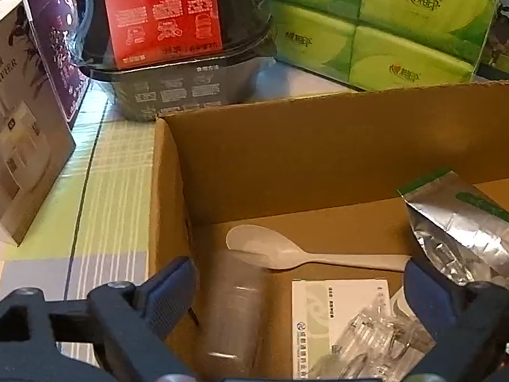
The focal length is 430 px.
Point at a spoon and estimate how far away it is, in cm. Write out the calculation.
Position in the image: (275, 246)
Edges: (224, 239), (372, 269)
Span in pixels = sqrt((372 - 224)**2 + (269 - 239)**2) = 151 px
Actual span ~ 12.1 cm
Depth = focal length * actual span / span in pixels = 430 * 12.1 / 151 = 34.5 cm
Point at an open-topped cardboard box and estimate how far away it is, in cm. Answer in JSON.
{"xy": [355, 152], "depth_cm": 31.5}
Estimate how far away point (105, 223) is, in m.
0.346
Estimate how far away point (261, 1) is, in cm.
38.1
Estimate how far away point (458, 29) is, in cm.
36.0
